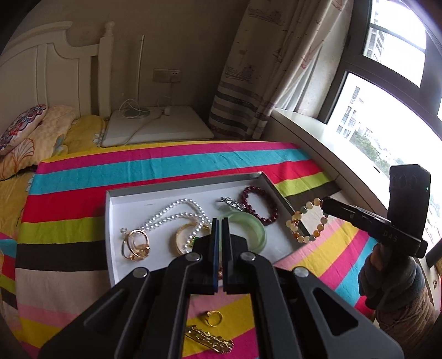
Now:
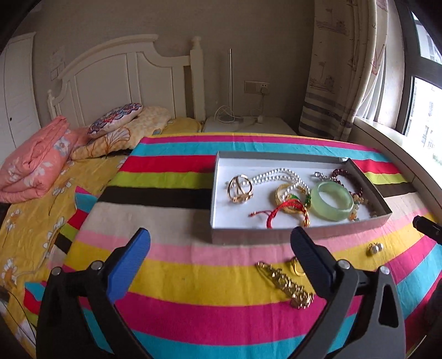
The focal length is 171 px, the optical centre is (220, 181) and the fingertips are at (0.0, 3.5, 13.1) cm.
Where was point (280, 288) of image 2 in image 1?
[200, 342]
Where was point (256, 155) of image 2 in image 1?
[153, 184]
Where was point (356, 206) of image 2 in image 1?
[269, 237]
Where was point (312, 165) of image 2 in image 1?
[218, 187]
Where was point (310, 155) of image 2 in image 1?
[215, 175]
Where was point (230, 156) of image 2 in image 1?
[122, 192]
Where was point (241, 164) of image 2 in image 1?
[136, 199]
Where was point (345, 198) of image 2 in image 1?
[256, 231]
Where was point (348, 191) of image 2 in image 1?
[260, 218]
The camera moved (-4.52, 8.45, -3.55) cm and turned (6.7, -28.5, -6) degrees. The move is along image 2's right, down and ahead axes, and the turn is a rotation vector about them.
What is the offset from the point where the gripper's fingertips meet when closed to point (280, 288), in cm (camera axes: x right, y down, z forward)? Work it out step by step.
In image 1: (200, 342)
Lens distortion: too large to triangulate
Depth by eye ~ 14.3 cm
Right of the camera ~ 6.3 cm
Down from the camera ~ 11.1 cm
Offset = (right, down, depth) - fingertips = (6.3, 11.1, 14.3) - (0.0, 3.5, 13.1) = (6.3, 7.6, 1.2) cm
Between the fingers? no
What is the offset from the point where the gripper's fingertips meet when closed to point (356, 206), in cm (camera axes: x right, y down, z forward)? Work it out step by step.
In image 1: (269, 237)
Lens distortion: significant, but it mostly cancels in the depth
Corrected for the turn = (269, 237) rotated by (-6.7, 28.5, 6) degrees = (384, 298)
Parallax in y = 298 - 206 = 92 px
Pixels from centre = 298 - 181 = 117 px
Depth = (focal length * move down - pixels from centre * move ahead) / parallax = (171 * 8.45 - 117 * (-3.55)) / 92 = (1444.95 - (-415.35)) / 92 = 1860.3 / 92 = 20.2 cm
Right of the camera ~ 21.3 cm
Down from the camera ~ 3.9 cm
Offset = (right, down, depth) - fingertips = (21.3, 3.9, 20.2) - (0.0, 3.5, 13.1) = (21.3, 0.4, 7.1) cm
Between the fingers? no
